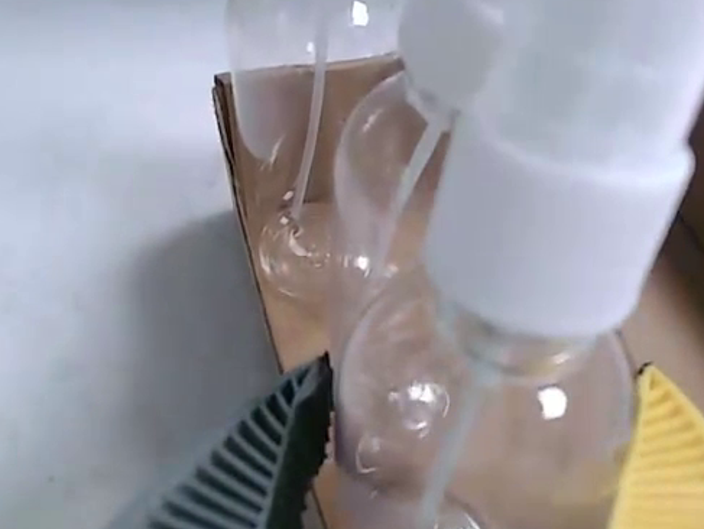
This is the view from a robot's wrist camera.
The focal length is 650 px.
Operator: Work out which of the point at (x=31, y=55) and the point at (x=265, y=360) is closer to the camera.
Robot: point at (x=265, y=360)
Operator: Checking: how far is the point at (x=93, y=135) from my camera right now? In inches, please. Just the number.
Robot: 10.7
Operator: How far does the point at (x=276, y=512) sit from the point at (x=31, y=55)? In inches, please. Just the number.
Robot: 10.8
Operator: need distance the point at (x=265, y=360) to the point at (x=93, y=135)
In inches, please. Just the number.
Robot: 5.1
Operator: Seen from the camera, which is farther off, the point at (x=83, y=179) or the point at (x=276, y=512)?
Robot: point at (x=83, y=179)
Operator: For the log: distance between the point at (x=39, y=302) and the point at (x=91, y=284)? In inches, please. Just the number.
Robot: 0.6
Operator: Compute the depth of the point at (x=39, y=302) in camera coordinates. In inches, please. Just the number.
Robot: 8.5
